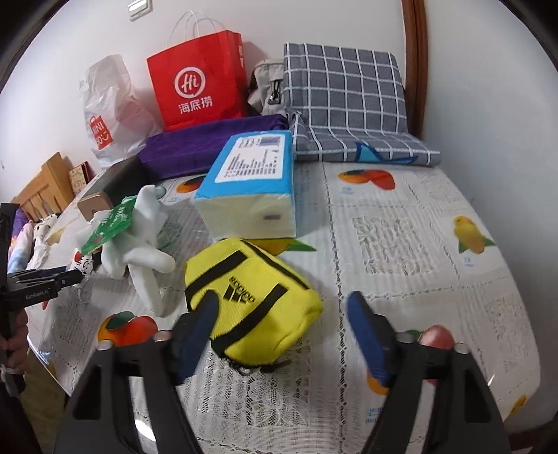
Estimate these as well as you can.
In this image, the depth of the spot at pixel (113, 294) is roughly 17.3cm.
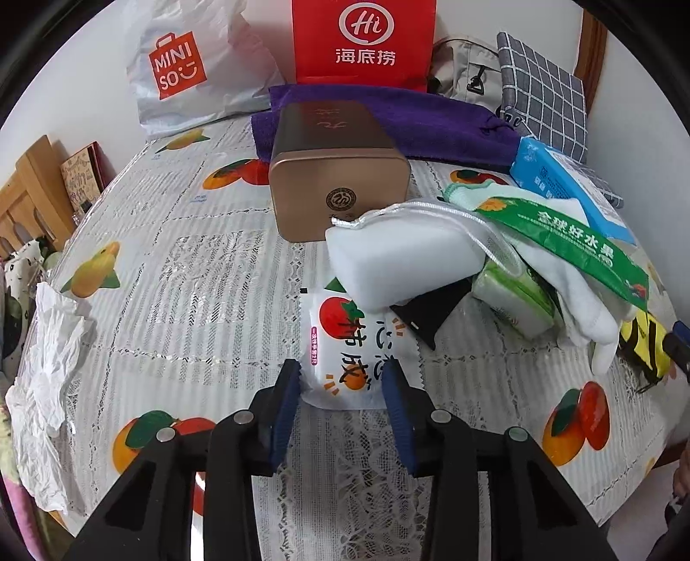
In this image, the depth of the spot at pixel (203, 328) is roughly 13.6cm.
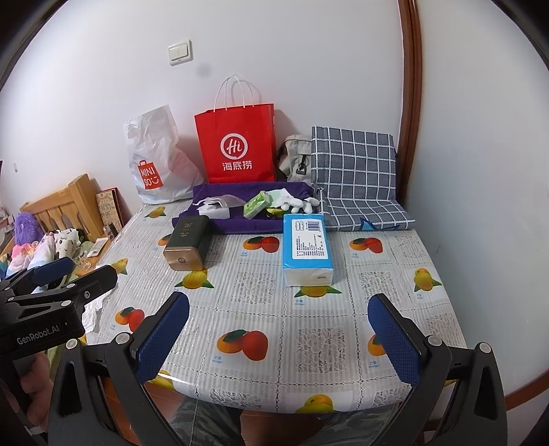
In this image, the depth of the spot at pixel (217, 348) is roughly 29.7cm.
